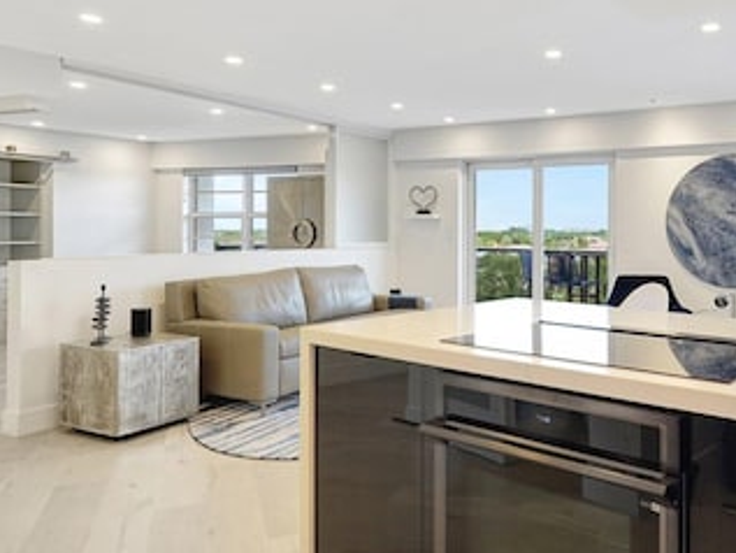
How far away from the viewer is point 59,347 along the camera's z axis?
4.80m

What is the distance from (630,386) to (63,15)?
139 inches

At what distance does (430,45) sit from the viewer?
12.6ft

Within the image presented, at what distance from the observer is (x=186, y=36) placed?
3978 millimetres

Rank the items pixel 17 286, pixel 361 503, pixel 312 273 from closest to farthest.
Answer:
pixel 361 503, pixel 17 286, pixel 312 273

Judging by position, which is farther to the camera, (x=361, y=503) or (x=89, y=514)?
(x=89, y=514)

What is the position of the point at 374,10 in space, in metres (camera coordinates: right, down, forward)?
(0.05, -1.38, 3.28)

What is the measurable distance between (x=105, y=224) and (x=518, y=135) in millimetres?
5143

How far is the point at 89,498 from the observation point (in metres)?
3.52

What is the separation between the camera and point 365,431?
217 cm

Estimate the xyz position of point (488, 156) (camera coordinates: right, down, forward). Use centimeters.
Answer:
(132, -130, 669)

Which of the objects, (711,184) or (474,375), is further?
(711,184)

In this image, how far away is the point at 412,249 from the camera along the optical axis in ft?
24.5

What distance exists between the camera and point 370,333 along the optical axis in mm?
2182

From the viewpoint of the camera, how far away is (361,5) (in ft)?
10.6

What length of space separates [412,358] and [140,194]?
25.1 feet

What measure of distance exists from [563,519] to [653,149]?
474 centimetres

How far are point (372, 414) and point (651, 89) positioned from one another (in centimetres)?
385

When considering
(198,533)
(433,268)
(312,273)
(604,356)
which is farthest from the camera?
(433,268)

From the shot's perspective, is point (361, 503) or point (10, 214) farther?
point (10, 214)

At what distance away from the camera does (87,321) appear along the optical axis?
4964 mm

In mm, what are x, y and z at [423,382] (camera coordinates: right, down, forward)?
(183, 316, 1961)

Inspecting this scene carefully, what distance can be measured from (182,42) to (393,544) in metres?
3.28
